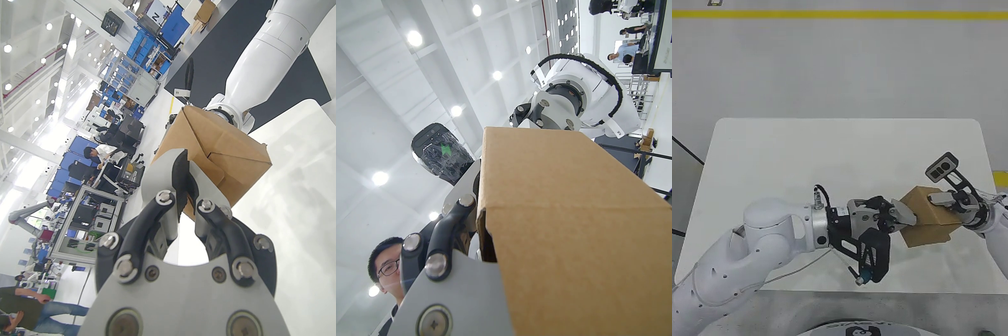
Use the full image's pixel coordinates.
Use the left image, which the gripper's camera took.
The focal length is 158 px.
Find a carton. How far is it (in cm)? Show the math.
Pixel: (217, 146)
Endpoints: (170, 128), (257, 180)
Apparent size = sqrt((257 - 170)^2 + (180 - 128)^2) = 101 px
Actual size: about 8.5 cm
Depth = focal length * actual size / apparent size = 158 * 8.5 / 101 = 13.3 cm
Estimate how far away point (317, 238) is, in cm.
30.8
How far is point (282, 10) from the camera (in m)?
0.23
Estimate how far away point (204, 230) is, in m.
0.09
